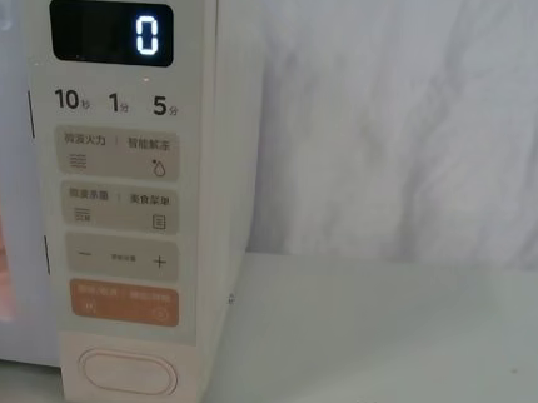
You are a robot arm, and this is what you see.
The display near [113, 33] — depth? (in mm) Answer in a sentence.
Relative to the camera, the display near [113, 33] sits at a depth of 205 millimetres.
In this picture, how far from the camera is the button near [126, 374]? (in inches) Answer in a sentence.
From the lens, the button near [126, 374] is about 11 inches away.
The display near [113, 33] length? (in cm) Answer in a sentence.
Based on the photo, the length of the display near [113, 33] is estimated at 5 centimetres.
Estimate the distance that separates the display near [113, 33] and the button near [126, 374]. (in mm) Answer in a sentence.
From the display near [113, 33] to the button near [126, 374] it is 177 millimetres.
